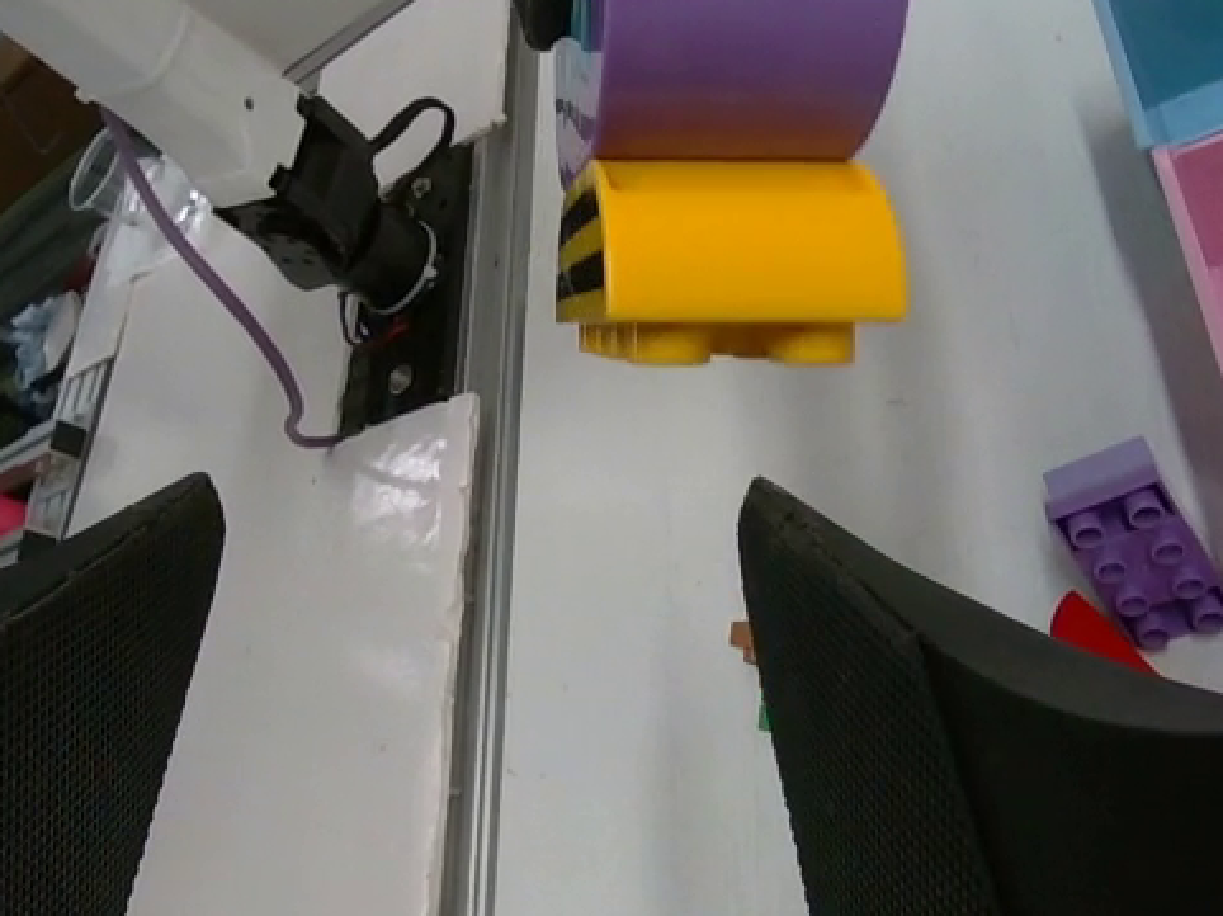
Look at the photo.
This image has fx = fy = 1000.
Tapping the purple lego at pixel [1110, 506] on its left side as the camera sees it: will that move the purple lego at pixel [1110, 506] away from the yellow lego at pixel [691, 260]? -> Yes.
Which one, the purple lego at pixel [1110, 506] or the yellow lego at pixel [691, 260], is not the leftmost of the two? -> The purple lego.
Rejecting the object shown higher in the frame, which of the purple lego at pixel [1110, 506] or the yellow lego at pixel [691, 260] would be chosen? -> The purple lego.
